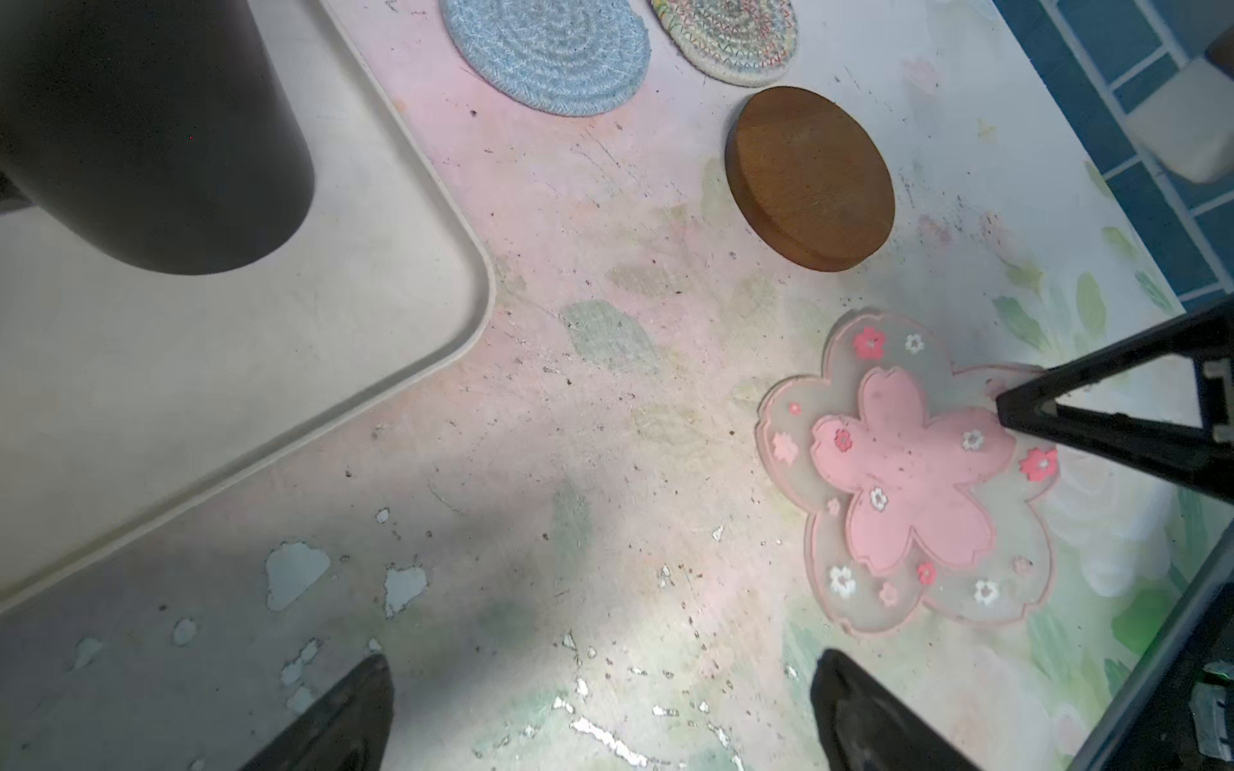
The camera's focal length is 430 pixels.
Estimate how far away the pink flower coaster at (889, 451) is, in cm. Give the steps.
True size ~ 14.9 cm
Opposite edges: (897, 317), (918, 605)
Apparent size = sqrt((918 - 897)**2 + (605 - 317)**2) = 289 px
Distance = focal length * true size / apparent size = 430 * 14.9 / 289 = 22.2 cm
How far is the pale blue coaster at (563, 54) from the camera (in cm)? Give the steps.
True size ~ 10.0 cm
Opposite edges: (464, 58), (649, 58)
Apparent size = 649 - 464 = 185 px
Distance = focal length * true size / apparent size = 430 * 10.0 / 185 = 23.2 cm
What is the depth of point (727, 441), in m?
0.206
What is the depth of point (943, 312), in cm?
27.0
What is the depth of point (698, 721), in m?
0.173
